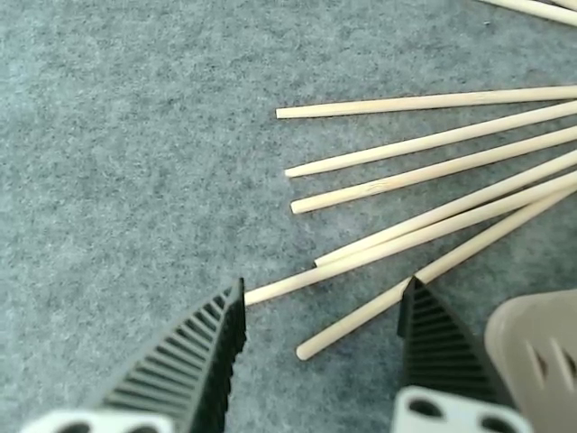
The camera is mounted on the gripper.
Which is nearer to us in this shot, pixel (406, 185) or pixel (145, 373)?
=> Pixel (145, 373).
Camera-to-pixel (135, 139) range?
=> 0.17 meters.
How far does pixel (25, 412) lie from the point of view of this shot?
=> 0.15 meters.
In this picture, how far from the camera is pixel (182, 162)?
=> 0.17 meters.
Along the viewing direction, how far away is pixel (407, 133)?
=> 0.17 meters.
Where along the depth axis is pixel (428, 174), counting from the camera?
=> 0.17 meters.
